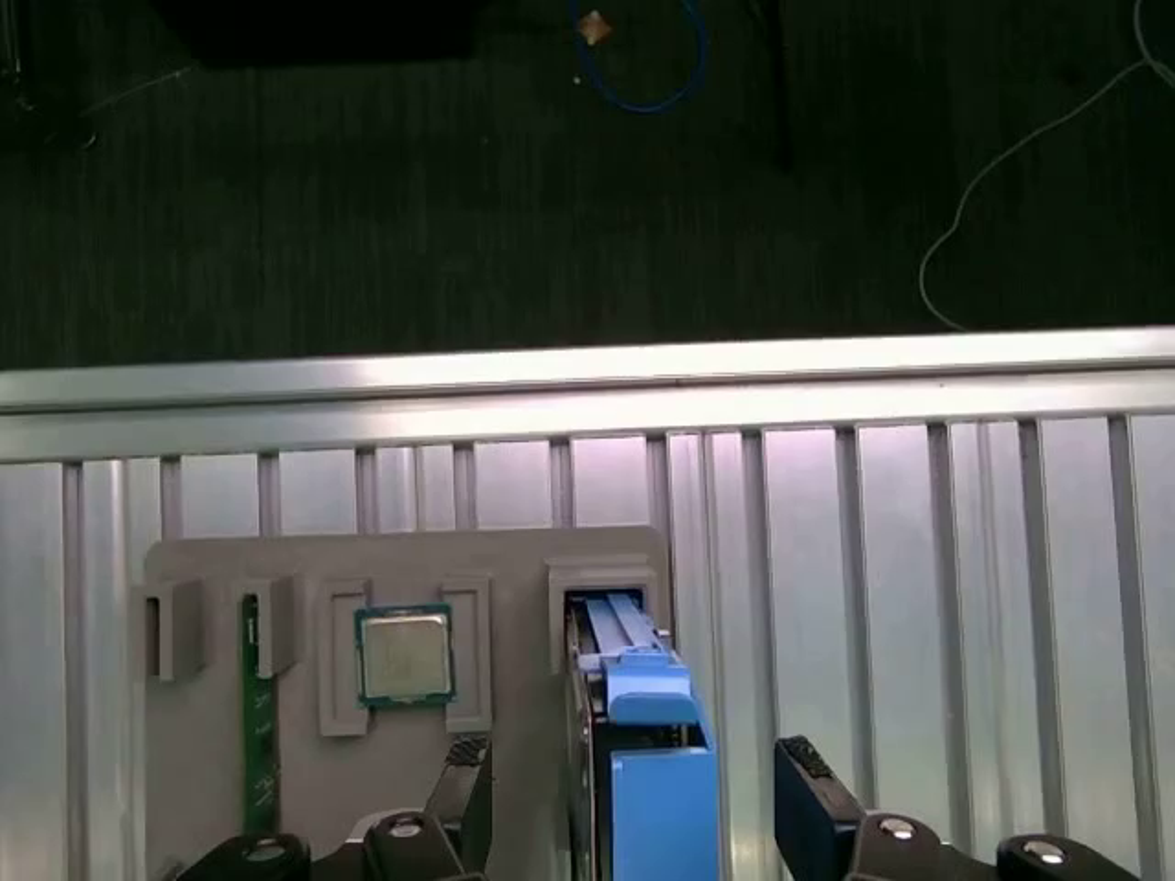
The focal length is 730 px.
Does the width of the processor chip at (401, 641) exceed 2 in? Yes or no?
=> no
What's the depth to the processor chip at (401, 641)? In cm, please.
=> 27.2 cm
